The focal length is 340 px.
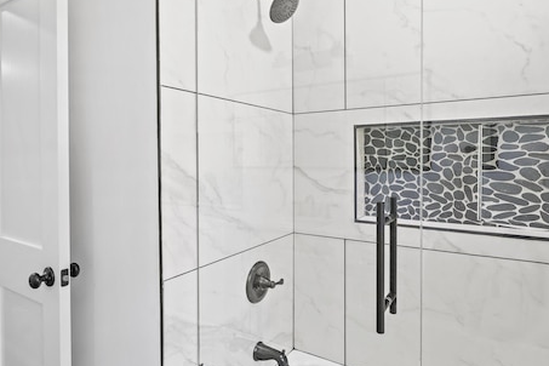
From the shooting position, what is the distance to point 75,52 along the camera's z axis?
120 cm

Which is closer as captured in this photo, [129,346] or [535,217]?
[535,217]

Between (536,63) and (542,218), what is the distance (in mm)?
423

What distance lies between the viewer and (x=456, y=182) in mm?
997

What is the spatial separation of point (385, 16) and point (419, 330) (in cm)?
102

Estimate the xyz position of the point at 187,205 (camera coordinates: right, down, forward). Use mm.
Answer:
(-264, 65, 1049)

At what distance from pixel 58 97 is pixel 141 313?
0.72 metres

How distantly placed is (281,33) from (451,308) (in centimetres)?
105

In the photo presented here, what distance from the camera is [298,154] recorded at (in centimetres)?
117

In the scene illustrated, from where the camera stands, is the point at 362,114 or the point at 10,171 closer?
the point at 362,114

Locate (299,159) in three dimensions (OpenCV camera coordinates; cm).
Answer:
(9, -8, 117)

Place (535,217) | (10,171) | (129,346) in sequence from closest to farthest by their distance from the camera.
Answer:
(535,217) < (129,346) < (10,171)

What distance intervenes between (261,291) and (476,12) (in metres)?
1.12

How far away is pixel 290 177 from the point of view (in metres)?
1.18

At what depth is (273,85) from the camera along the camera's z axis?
115cm

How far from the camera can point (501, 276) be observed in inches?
39.8

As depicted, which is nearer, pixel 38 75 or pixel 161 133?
pixel 161 133

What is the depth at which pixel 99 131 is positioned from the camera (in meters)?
1.14

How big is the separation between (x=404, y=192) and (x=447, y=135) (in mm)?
211

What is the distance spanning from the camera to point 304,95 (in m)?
1.15

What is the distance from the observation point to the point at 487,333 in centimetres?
106

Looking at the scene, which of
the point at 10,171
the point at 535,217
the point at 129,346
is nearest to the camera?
the point at 535,217

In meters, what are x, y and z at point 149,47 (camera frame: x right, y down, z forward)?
(-0.36, -0.39, 0.97)
